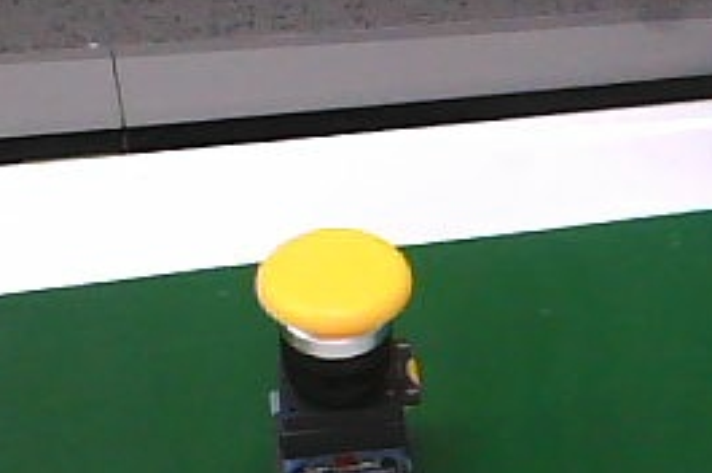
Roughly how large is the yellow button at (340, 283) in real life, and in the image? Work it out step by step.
True size ≈ 3.6 cm
Endpoints: (256, 283), (409, 283)
Size in the image = 409 - 256 = 153 px
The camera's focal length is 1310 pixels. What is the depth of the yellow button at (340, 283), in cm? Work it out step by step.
Depth = focal length · true size / size in the image = 1310 · 3.6 / 153 = 30.8 cm
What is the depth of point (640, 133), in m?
0.633
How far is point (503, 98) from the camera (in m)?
0.641
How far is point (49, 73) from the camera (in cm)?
58.3
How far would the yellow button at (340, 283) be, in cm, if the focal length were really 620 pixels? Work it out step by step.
Depth = focal length · true size / size in the image = 620 · 3.6 / 153 = 14.6 cm
